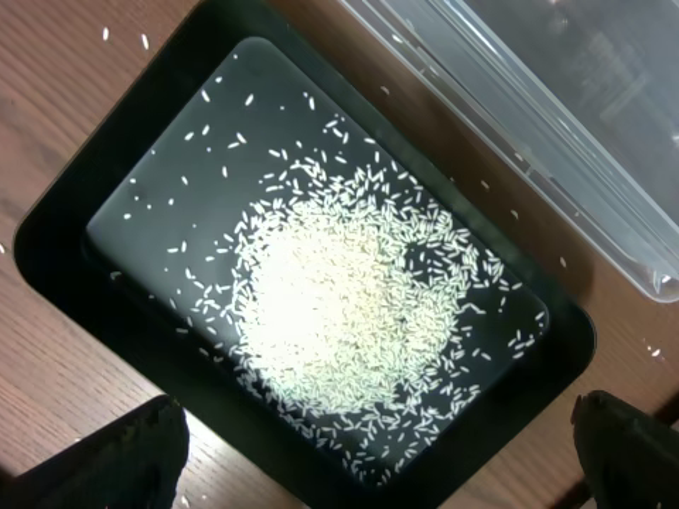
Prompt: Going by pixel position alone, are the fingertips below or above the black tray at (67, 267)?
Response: In the photo, the fingertips are below the black tray at (67, 267).

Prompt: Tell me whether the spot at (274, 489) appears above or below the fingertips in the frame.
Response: The spot at (274, 489) appears below the fingertips in the frame.

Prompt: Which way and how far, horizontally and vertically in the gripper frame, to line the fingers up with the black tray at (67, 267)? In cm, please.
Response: Move the gripper 17.7 centimetres left and 4.9 centimetres down.

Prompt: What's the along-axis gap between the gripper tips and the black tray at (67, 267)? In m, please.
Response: The black tray at (67, 267) is 0.160 metres ahead.

